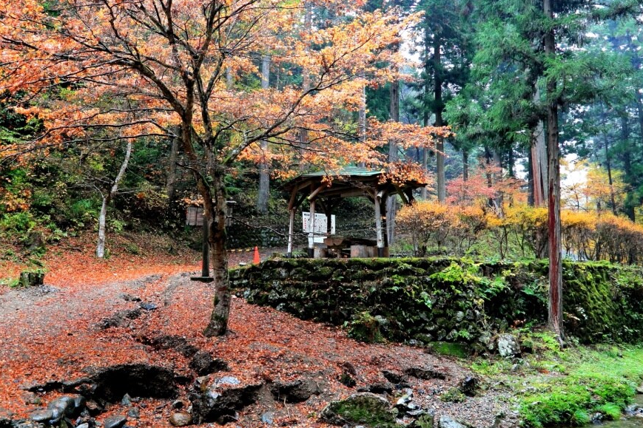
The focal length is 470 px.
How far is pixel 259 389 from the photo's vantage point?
20.4 ft

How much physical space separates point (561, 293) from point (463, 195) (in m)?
11.5

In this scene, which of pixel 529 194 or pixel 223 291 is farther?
pixel 529 194

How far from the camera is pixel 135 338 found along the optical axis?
24.9 feet

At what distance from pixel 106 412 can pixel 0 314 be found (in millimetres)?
4512

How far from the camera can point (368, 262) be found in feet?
31.4

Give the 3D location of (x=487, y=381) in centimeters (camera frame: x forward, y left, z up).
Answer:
(796, -261, -265)

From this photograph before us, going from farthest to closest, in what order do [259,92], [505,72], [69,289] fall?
[505,72] → [69,289] → [259,92]

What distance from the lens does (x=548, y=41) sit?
11233 mm

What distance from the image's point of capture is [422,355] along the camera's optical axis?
28.4ft

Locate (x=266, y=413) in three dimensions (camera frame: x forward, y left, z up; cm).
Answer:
(590, 70, -245)

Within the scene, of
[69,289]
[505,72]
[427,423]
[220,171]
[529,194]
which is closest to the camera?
[427,423]

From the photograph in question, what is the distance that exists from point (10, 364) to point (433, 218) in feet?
38.8

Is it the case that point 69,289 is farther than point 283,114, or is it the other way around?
point 69,289

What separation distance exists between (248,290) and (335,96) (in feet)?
17.2

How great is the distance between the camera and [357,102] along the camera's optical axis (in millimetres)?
8588

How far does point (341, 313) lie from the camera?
956 cm

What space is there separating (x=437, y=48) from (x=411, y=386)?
19516 mm

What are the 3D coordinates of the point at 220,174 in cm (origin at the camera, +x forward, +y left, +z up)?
(751, 165, 63)

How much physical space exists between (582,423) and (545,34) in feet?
27.3

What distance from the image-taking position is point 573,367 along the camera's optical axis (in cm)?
899

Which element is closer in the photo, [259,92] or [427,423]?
[427,423]

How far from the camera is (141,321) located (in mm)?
8533
